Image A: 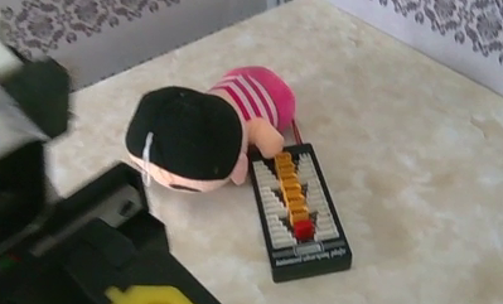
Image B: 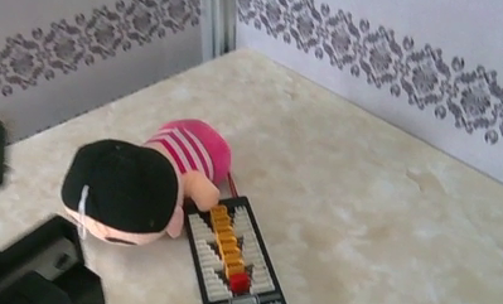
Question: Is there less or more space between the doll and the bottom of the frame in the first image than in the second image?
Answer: More.

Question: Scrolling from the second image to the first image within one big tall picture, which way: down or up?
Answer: Down.

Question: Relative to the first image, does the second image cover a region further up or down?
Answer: Up.

